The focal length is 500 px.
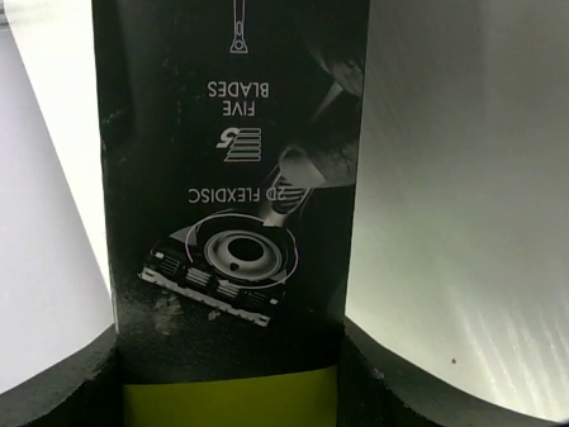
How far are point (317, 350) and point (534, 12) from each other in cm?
9.4

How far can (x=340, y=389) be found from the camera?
0.116 m

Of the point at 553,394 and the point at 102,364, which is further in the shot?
the point at 553,394

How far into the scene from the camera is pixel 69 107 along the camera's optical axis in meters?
0.598

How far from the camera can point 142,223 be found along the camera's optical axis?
0.096m

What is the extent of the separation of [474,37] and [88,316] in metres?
0.795

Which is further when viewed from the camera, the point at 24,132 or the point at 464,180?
the point at 24,132

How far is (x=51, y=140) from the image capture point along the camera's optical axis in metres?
0.787

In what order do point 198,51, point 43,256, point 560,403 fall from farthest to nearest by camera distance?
point 43,256 → point 560,403 → point 198,51

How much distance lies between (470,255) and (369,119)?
0.189 feet

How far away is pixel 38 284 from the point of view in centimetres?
77.9

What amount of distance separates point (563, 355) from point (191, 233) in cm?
11.2

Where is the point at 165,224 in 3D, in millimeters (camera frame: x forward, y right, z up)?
(97, -24, -2)

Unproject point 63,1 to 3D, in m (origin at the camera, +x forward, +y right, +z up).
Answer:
(0.471, -0.212, 0.204)

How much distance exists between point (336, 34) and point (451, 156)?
71mm

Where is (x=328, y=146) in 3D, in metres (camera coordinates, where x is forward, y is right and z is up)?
(0.102, 0.009, 0.013)

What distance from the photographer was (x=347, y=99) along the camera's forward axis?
4.01 inches

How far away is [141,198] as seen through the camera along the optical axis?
0.095 metres

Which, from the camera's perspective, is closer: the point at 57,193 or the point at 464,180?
the point at 464,180

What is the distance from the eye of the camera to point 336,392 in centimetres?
11.9

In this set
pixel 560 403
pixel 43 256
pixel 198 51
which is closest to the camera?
pixel 198 51

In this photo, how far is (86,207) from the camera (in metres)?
0.708
